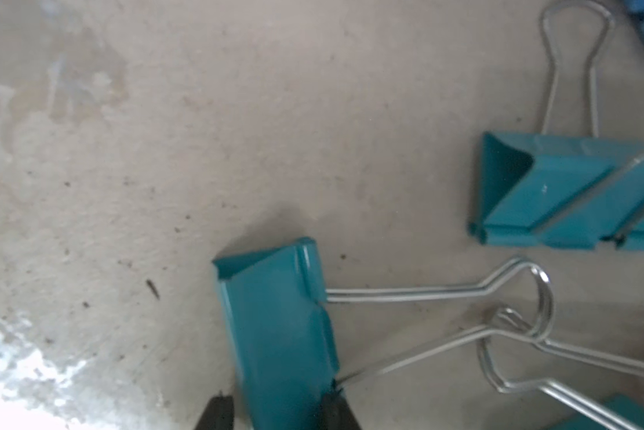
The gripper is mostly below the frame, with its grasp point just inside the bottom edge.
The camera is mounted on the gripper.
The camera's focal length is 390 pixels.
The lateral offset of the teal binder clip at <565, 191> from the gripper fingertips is sixty-five millimetres to the right.
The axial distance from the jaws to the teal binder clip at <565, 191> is eighteen millimetres.
